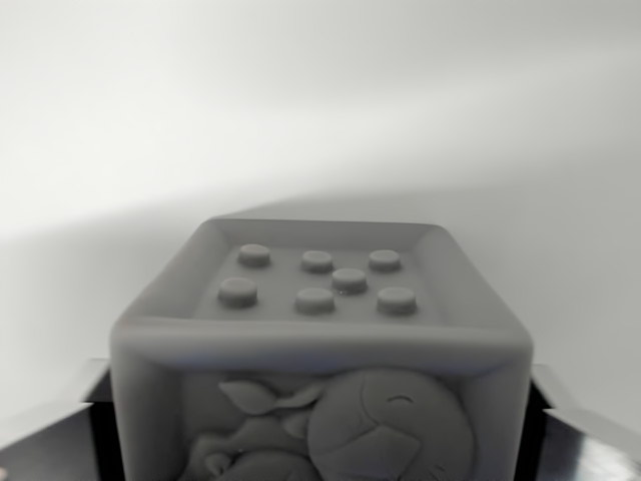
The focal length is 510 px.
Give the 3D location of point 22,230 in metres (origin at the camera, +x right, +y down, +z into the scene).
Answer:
(-0.069, -0.003, 0.115)

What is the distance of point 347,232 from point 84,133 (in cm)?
6.0

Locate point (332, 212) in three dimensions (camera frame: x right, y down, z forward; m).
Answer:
(0.001, -0.007, 0.114)

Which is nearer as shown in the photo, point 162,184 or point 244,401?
point 244,401

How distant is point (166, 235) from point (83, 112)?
0.031m

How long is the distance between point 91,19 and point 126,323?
67 millimetres

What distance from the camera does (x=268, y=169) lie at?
111mm

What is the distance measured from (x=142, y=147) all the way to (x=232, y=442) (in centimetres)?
6.6

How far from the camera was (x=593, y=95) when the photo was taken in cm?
10.7

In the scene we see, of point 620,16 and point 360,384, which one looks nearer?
point 360,384

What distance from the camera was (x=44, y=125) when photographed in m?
0.108

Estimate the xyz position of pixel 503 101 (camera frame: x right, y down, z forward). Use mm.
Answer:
(37, -29, 107)

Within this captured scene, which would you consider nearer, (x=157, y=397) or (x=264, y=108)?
(x=157, y=397)

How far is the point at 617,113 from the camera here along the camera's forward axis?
108 millimetres

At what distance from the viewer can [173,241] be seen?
0.380 ft

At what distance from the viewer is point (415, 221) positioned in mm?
114

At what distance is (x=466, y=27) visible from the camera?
103 mm

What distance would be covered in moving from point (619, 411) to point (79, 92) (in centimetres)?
14.7

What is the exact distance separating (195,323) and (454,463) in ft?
0.142

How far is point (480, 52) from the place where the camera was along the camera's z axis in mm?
104

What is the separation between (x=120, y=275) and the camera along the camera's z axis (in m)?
0.118
